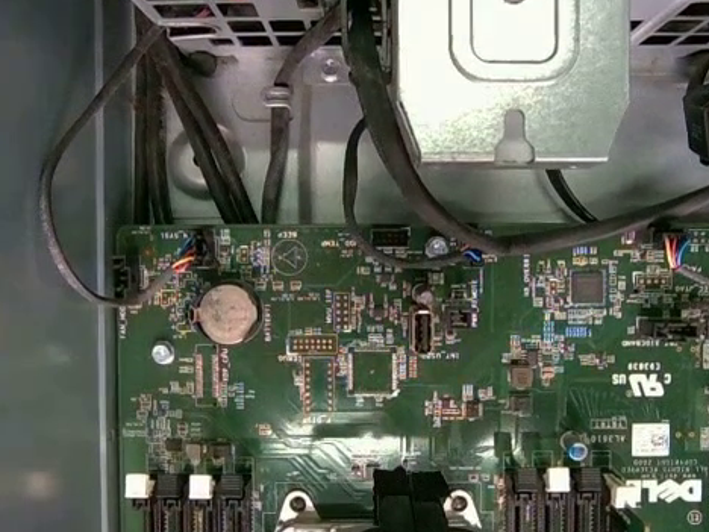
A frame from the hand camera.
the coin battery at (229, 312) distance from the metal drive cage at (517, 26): 5 inches
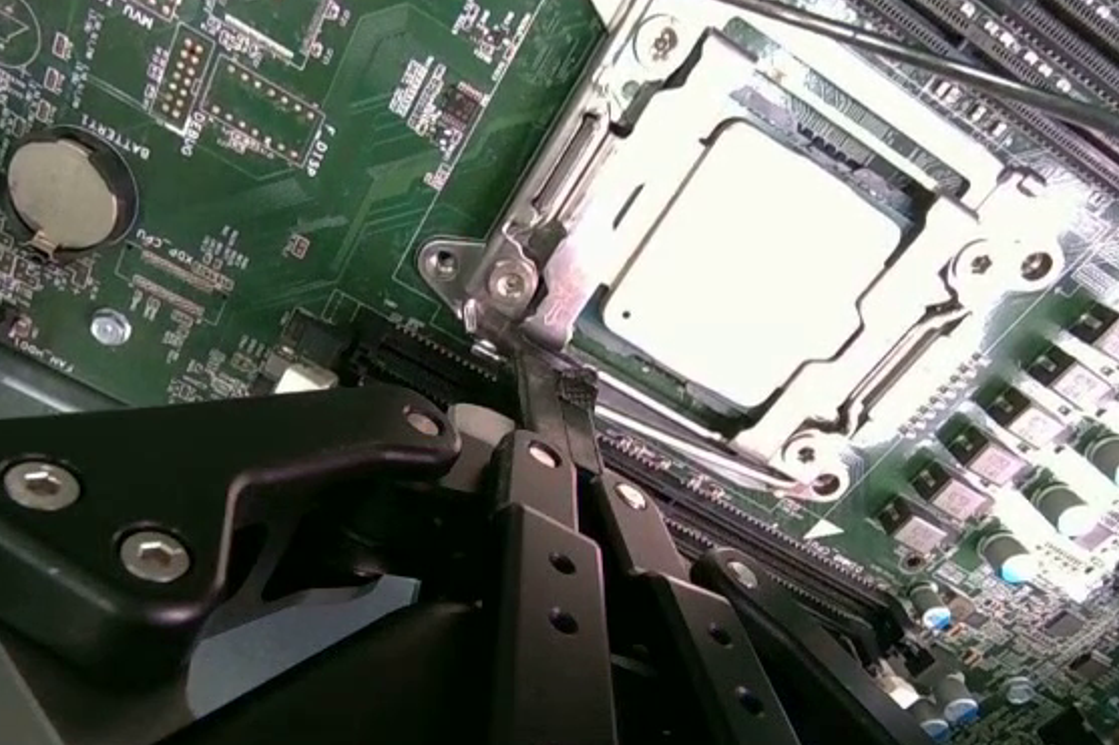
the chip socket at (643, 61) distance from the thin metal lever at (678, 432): 3 inches
